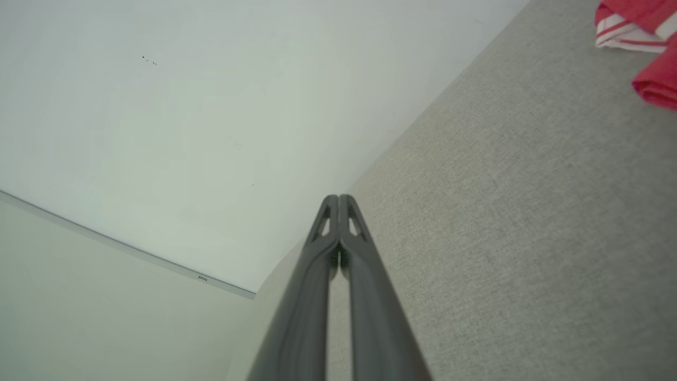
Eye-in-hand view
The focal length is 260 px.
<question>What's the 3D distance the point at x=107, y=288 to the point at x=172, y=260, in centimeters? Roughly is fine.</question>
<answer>roughly 24cm</answer>
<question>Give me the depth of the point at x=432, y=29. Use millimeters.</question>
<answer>roughly 501mm</answer>
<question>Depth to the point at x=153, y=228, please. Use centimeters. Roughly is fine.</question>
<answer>roughly 97cm</answer>
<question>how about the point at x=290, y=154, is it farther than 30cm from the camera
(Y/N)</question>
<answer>Y</answer>
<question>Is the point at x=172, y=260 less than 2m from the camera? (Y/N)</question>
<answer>Y</answer>
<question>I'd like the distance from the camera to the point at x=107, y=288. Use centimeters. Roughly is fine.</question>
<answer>roughly 91cm</answer>
